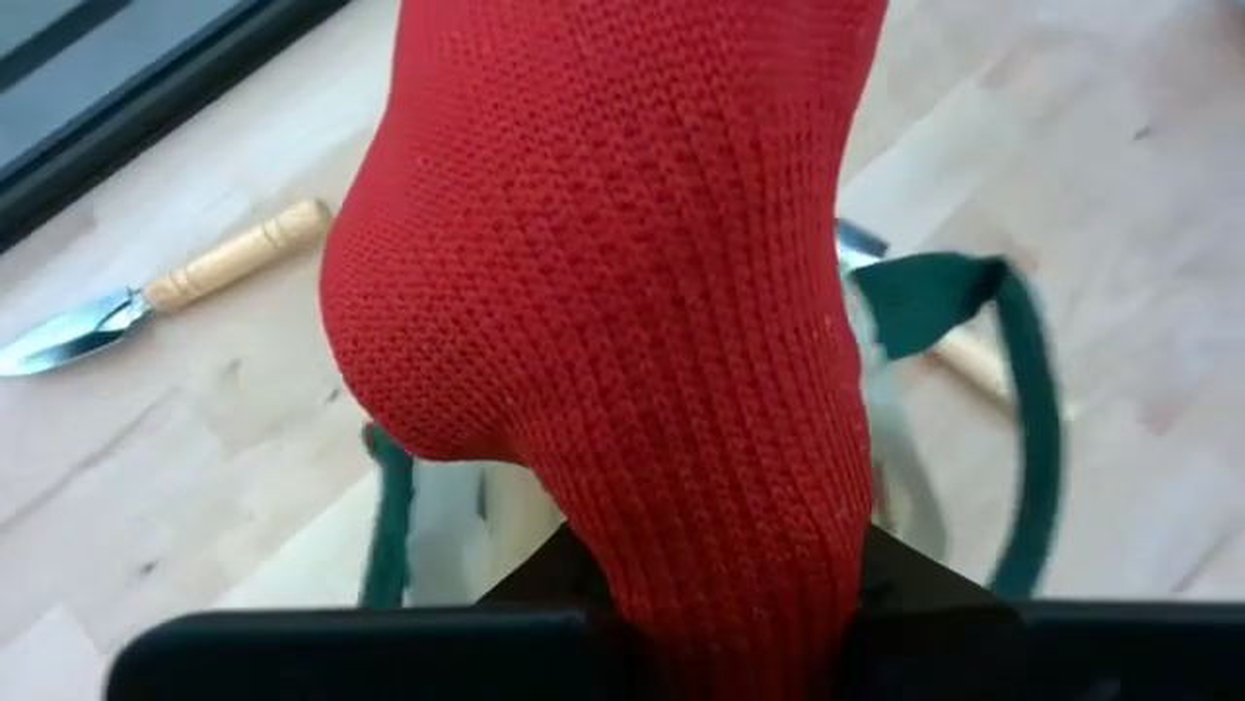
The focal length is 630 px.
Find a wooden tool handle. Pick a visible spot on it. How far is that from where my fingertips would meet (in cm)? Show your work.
Where the fingertips would meet: pixel (685, 467), depth ~ 11.0 cm
Wooden tool handle: pixel (275, 240), depth ~ 29.0 cm
Forward = object depth - fingertip depth = 29.0 - 11.0 = 18.0 cm
Right of the fingertips ~ -17.3 cm
Down from the fingertips ~ -7.3 cm
Total distance = sqrt(forward**2 + right**2 + down**2) = sqrt(18.0**2 + (-17.3)**2 + (-7.3)**2) = 26.0 cm
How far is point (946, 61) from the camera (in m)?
0.329
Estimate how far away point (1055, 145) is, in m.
0.320
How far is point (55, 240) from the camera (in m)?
0.307
